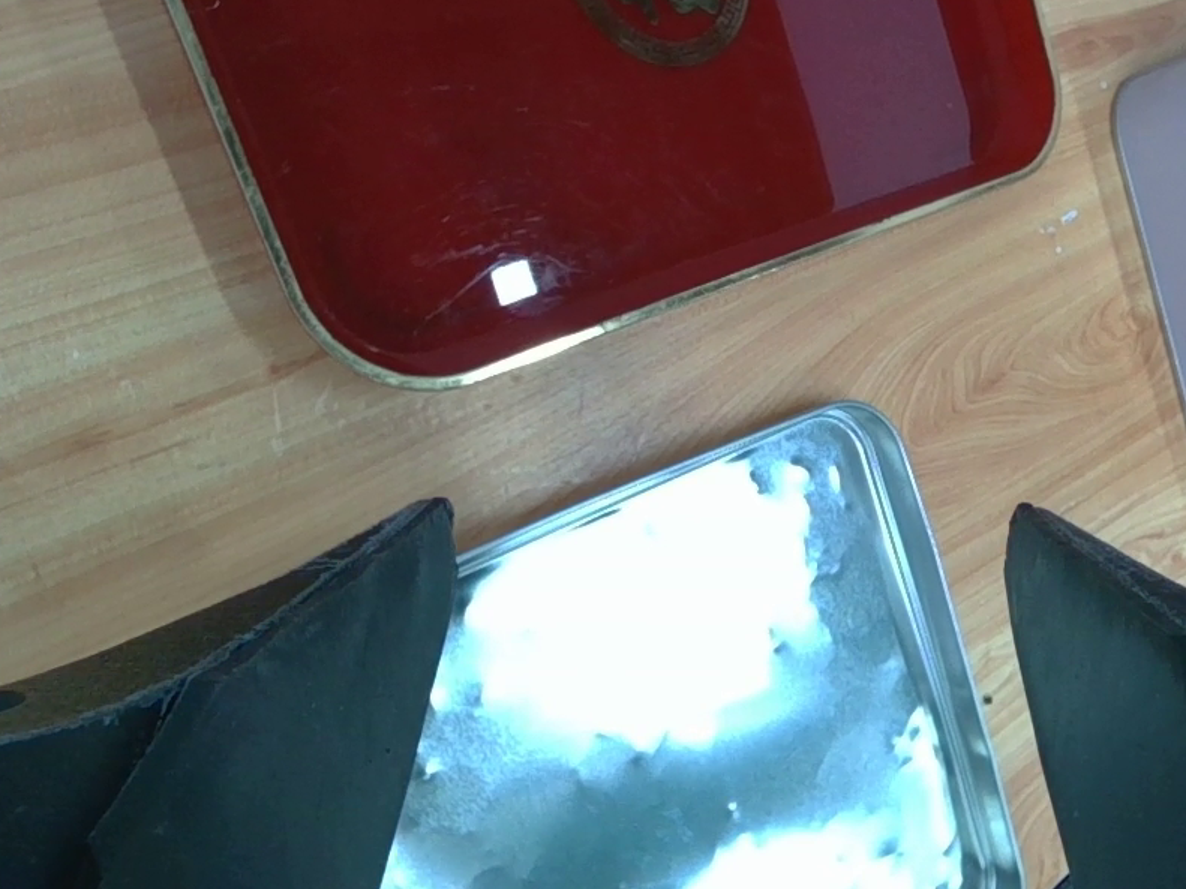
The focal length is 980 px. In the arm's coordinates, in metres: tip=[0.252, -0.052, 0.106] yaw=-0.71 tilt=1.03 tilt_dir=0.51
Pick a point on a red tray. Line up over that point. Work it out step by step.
Red tray: pixel (610, 75)
Where the gripper would land: (524, 506)
Error right in the picture ≈ 0.019 m
Error up in the picture ≈ 0.110 m
Picture right, in the arm's axes = (cos(yaw), sin(yaw)) = (cos(-0.71), sin(-0.71)) = (0.758, -0.652)
Picture up, in the arm's axes = (-sin(yaw), cos(yaw)) = (0.652, 0.758)
Move = error right * picture right + error up * picture up = 0.019 * (0.758, -0.652) + 0.110 * (0.652, 0.758) = (0.086, 0.071) m
New position = tip + move = (0.252, -0.052) + (0.086, 0.071) = (0.338, 0.019) m
Distance to move = sqrt(0.086^2 + 0.071^2) = 0.112 m
Lined up to begin with (within 0.02 m)? 0.112 >= 0.02, so no
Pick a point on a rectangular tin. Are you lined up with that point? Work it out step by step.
Rectangular tin: pixel (703, 762)
Where the gripper would land: (524, 506)
Error right in the picture ≈ 0.051 m
Error up in the picture ≈ -0.068 m
Picture right, in the arm's axes = (cos(yaw), sin(yaw)) = (cos(-0.71), sin(-0.71)) = (0.758, -0.652)
Picture up, in the arm's axes = (-sin(yaw), cos(yaw)) = (0.652, 0.758)
Move = error right * picture right + error up * picture up = 0.051 * (0.758, -0.652) + (-0.068) * (0.652, 0.758) = (-0.006, -0.085) m
New position = tip + move = (0.252, -0.052) + (-0.006, -0.085) = (0.246, -0.137) m
Distance to move = sqrt((-0.006)^2 + (-0.085)^2) = 0.085 m
Lined up (within 0.02 m)? 0.085 >= 0.02, so no
